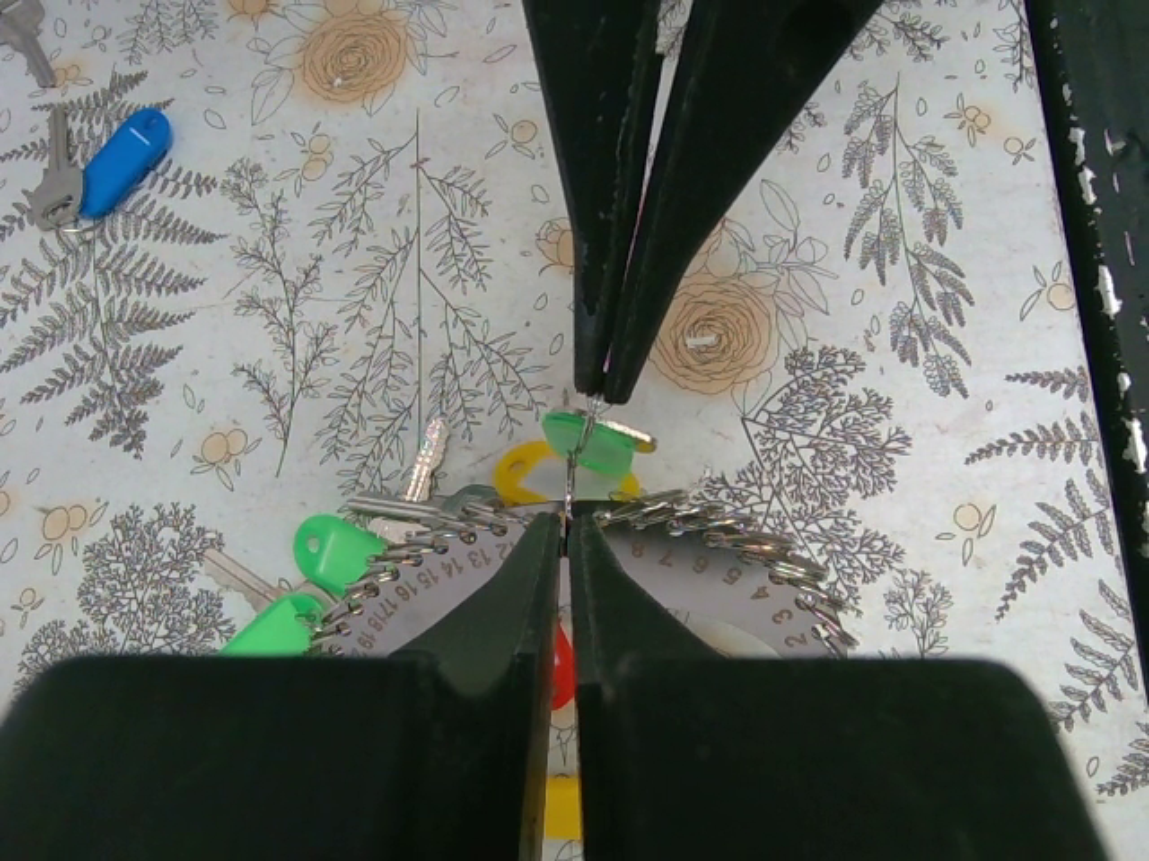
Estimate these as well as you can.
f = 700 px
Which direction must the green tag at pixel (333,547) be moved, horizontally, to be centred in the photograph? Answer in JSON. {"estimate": "right"}
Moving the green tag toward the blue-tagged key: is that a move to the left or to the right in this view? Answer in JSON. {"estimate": "left"}
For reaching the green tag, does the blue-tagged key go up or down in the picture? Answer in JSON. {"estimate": "down"}
